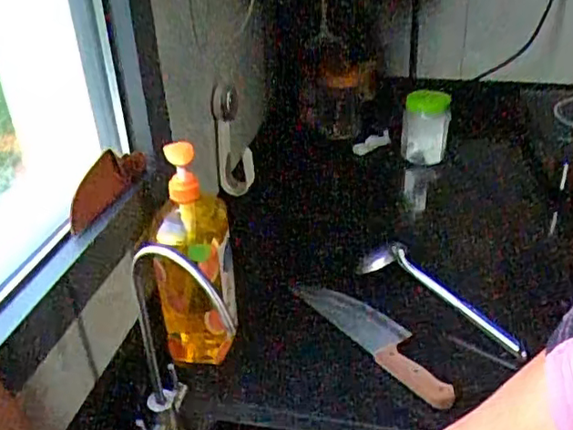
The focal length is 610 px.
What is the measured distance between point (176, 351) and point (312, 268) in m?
0.21

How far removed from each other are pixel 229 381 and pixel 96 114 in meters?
0.37

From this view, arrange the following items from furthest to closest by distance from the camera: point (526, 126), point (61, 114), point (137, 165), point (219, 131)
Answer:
point (219, 131), point (61, 114), point (137, 165), point (526, 126)

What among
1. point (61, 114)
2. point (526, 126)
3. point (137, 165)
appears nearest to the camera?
point (526, 126)

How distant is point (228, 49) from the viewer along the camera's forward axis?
0.62 m

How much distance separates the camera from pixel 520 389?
33.6 centimetres

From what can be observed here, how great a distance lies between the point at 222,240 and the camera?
76.4 cm

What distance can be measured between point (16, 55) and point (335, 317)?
1.738 ft

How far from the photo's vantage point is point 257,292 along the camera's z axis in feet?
2.68

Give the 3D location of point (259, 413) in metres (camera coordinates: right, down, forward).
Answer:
(-0.034, 0.249, 0.765)

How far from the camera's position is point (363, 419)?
75.4 cm

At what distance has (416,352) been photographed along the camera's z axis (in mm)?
815

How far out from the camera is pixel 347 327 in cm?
84.5

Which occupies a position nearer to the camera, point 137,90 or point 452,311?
point 137,90

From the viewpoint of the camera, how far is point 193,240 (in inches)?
28.40

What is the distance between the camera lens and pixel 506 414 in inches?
13.14

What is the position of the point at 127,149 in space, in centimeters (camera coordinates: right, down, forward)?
(-19.4, -7.9, 74.5)

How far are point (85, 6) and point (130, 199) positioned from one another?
21.1 centimetres

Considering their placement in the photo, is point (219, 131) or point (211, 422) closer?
point (211, 422)

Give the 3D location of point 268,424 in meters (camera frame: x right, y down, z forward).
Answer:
(-0.023, 0.264, 0.769)

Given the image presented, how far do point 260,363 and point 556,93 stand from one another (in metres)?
0.48

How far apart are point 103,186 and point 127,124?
0.10 meters

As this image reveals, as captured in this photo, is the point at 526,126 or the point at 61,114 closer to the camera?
the point at 526,126
